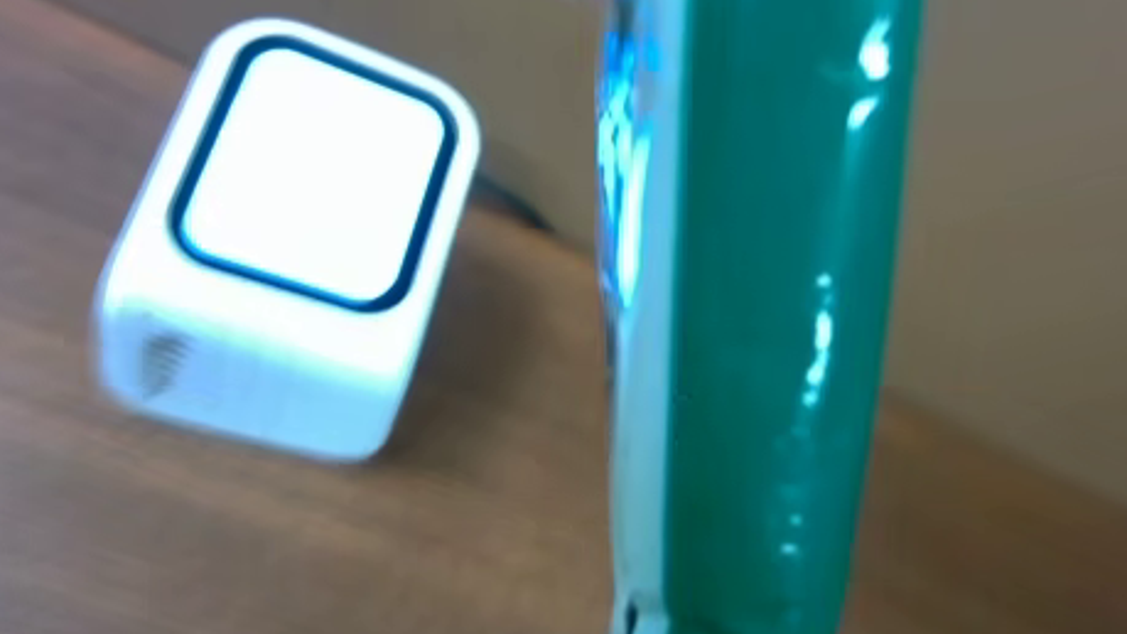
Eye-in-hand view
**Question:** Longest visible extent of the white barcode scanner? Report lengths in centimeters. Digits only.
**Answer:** 14.2

